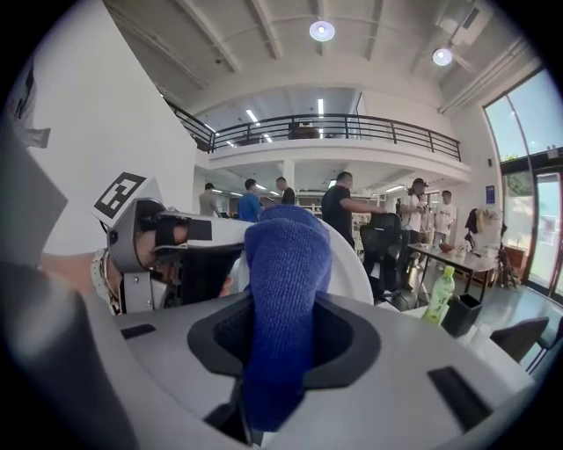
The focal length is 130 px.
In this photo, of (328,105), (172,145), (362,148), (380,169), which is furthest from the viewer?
(328,105)

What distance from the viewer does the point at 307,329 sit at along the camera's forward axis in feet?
0.357

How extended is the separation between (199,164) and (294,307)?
4227 mm

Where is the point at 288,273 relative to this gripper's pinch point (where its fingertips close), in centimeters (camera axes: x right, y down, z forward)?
(1.0, -1.2, 0.2)

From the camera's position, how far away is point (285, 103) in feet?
14.226

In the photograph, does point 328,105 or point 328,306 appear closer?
point 328,306

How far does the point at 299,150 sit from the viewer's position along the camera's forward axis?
284.0cm

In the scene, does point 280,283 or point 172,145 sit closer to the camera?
point 280,283

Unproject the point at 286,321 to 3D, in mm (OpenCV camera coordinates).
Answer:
(2, 88, 106)

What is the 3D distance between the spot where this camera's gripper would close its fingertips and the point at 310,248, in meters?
0.045

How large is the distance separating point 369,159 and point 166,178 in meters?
3.622

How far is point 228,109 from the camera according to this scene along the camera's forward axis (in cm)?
444.2

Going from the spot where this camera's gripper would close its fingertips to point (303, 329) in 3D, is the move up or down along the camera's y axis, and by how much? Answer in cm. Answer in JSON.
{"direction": "down", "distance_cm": 4.7}

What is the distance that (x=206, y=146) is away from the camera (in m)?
3.609

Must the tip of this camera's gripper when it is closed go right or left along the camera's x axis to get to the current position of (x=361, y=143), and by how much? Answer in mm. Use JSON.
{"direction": "right", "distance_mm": 1736}

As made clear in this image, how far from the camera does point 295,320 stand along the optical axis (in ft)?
0.350

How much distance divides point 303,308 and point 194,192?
5.669 m

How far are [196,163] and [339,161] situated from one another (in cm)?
370.2

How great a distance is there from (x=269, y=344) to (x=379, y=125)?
4350 mm

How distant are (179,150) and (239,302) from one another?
75.34 inches

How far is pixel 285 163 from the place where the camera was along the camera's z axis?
2.965 metres

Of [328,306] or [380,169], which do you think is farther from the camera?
[380,169]

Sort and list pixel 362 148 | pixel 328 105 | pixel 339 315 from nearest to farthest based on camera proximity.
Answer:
pixel 339 315 < pixel 362 148 < pixel 328 105

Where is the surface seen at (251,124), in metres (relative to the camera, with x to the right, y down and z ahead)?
(-0.951, -2.915, 3.232)

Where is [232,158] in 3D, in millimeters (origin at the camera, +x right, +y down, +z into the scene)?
(-1386, -1798, 3230)

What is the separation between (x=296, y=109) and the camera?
15.226 feet

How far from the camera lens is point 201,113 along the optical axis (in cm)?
378.4
